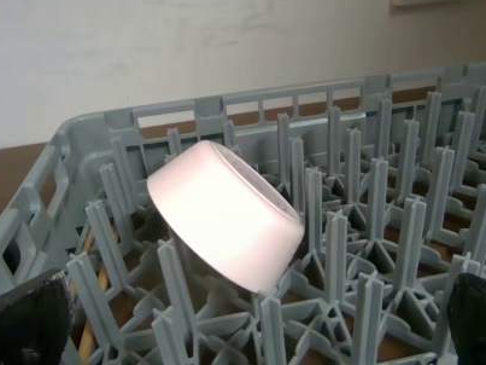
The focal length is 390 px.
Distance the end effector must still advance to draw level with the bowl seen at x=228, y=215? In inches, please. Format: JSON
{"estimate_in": 5.1}

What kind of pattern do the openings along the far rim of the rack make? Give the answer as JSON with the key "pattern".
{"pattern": "a row of rectangular cut-outs separated by thin bars"}

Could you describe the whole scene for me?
A grey plastic rack full of upright pegs stands on a brown surface in front of a pale wall. A single white, round-sided dish leans at an angle among the pegs, and the rest of the visible rack looks empty. Dark shapes, probably gripper fingers, show at the lower left and right edges.

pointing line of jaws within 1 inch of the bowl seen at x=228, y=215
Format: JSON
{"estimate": false}

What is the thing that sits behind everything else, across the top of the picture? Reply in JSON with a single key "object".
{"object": "a plain off-white wall or panel"}

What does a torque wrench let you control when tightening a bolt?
How much turning force is applied

